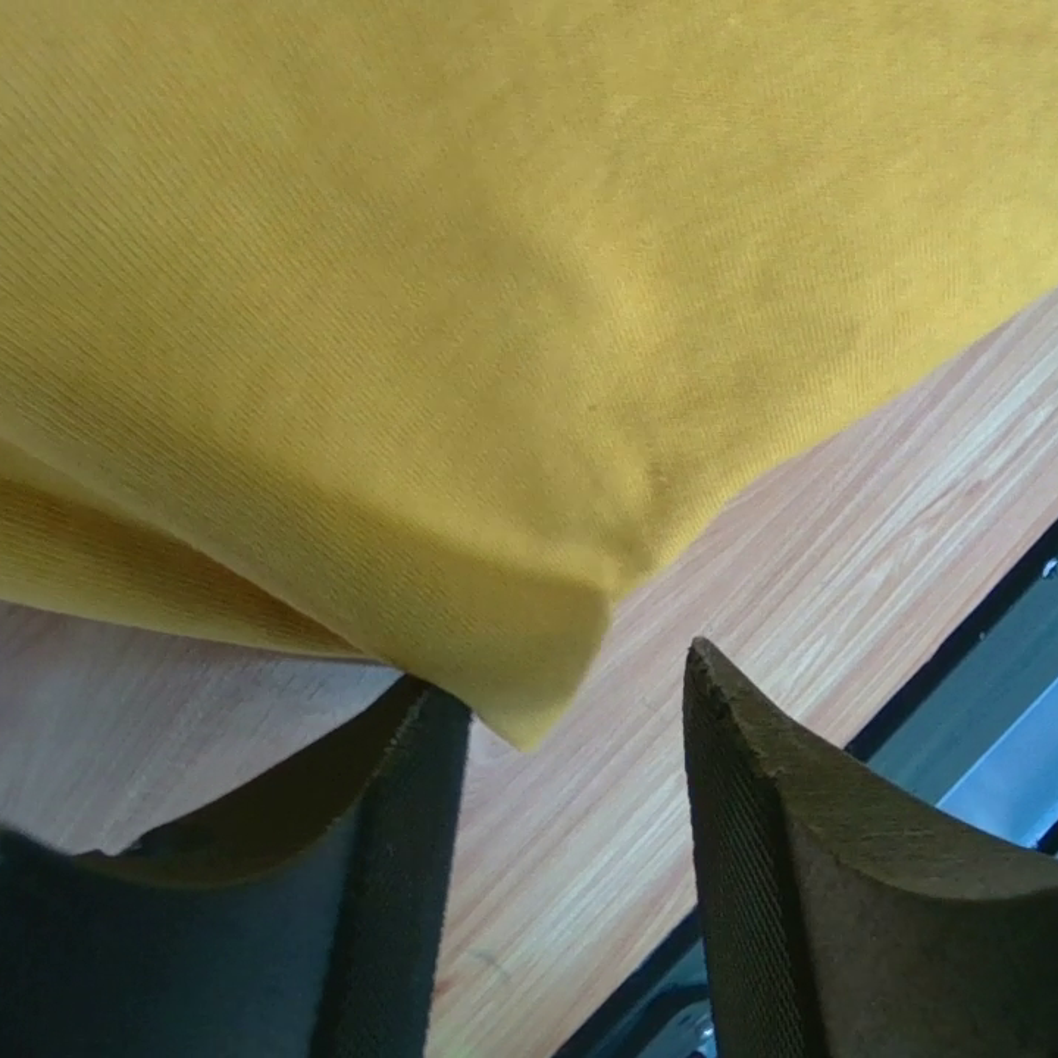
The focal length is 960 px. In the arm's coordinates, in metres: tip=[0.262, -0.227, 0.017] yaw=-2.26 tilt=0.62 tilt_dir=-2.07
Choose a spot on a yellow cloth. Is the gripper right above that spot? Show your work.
Yellow cloth: at (281, 325)
Going straight down, the gripper lands at: (550, 632)
Offset right in the picture ≈ -0.031 m
Offset up in the picture ≈ 0.066 m
Picture right, in the arm's axes = (cos(yaw), sin(yaw)) = (cos(-2.26), sin(-2.26)) = (-0.636, -0.772)
Picture up, in the arm's axes = (-sin(yaw), cos(yaw)) = (0.772, -0.636)
Move = offset right × picture right + offset up × picture up = -0.031 × (-0.636, -0.772) + 0.066 × (0.772, -0.636) = (0.071, -0.018) m
Target = tip + move = (0.262, -0.227) + (0.071, -0.018) = (0.333, -0.245) m
Length of the move = √(0.071² + (-0.018)²) = 0.073 m
Lined up (within 0.02 m)? 0.073 ≥ 0.02, so no
